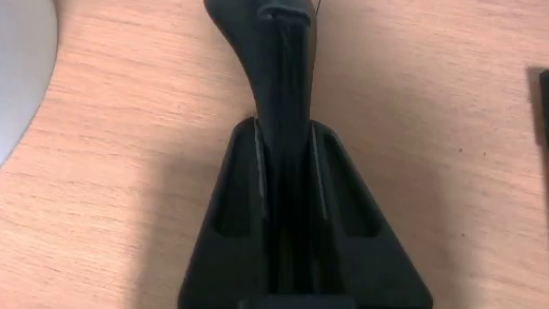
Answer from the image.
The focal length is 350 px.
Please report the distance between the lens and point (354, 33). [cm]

14.8 cm

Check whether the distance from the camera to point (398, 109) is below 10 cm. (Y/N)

N

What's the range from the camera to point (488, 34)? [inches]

5.8 in

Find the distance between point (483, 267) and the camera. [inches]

5.0 in

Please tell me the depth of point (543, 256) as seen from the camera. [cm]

12.8 cm

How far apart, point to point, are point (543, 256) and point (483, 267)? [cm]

2.1 cm

